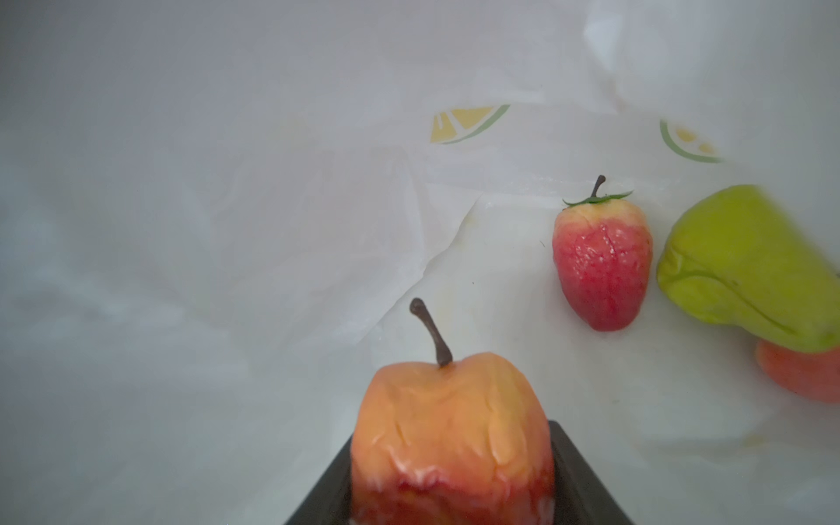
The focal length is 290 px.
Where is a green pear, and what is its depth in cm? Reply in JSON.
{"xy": [745, 272], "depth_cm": 13.6}
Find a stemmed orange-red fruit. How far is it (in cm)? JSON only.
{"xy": [449, 427], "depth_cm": 7.1}
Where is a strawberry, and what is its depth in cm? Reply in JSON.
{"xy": [602, 268], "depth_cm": 16.2}
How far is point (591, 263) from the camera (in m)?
0.16
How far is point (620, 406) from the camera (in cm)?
16.6
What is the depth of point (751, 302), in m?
0.13
